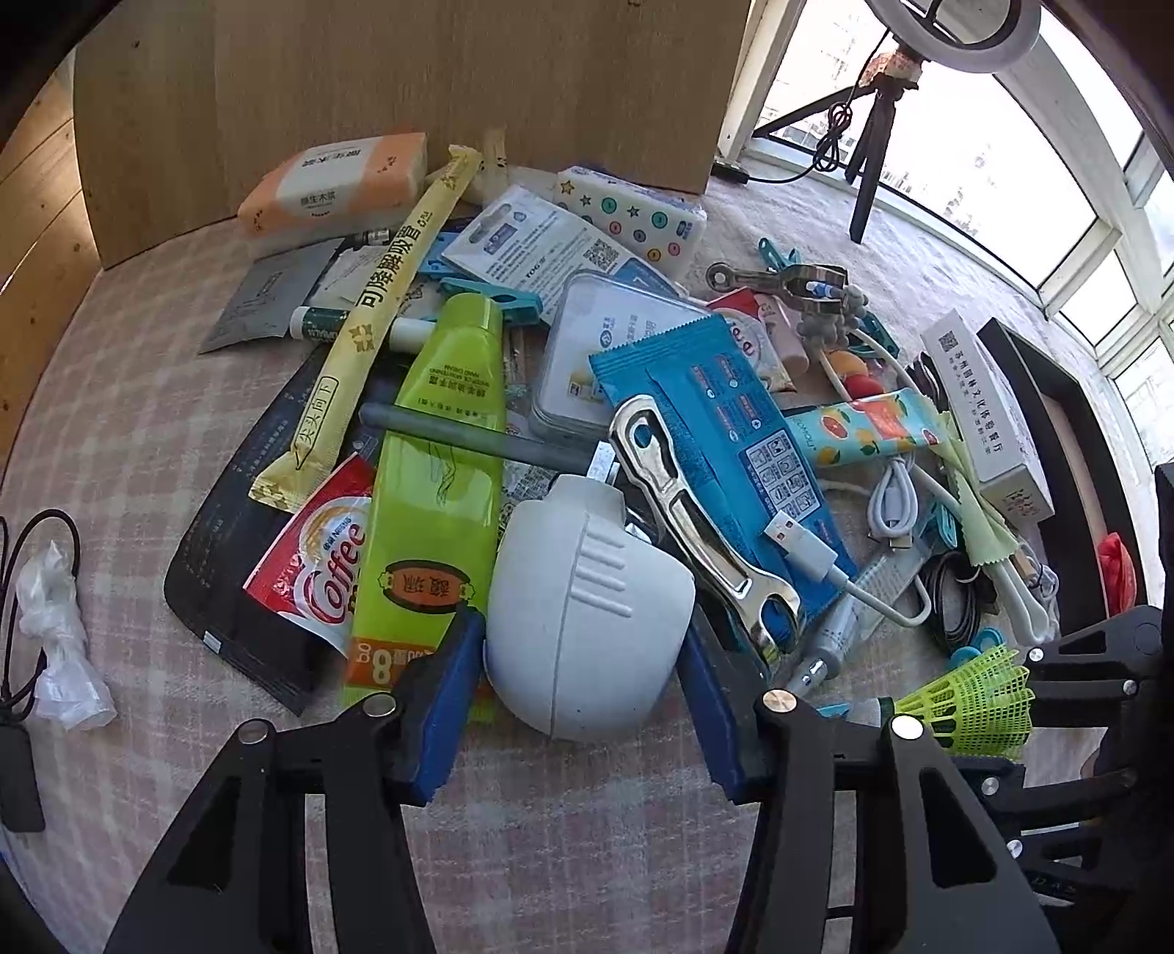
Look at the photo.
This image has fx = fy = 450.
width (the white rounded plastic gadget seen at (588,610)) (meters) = 0.047
